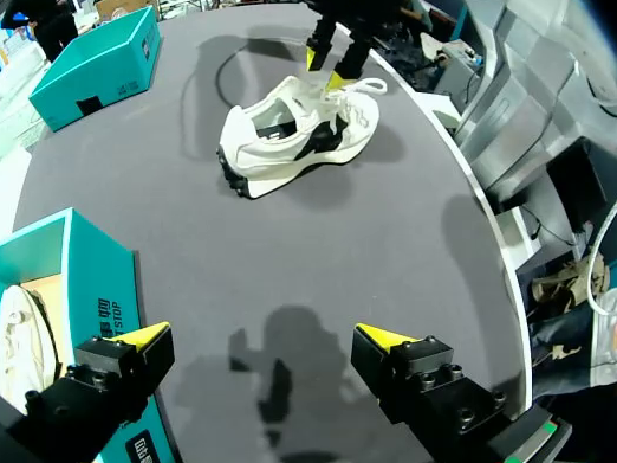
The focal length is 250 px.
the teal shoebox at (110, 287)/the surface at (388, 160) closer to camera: the teal shoebox at (110, 287)
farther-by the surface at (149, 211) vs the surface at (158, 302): 4.5 centimeters
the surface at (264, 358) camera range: 26.5 centimeters
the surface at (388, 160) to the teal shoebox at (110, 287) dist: 45.2 centimeters
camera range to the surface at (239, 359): 26.0 centimeters
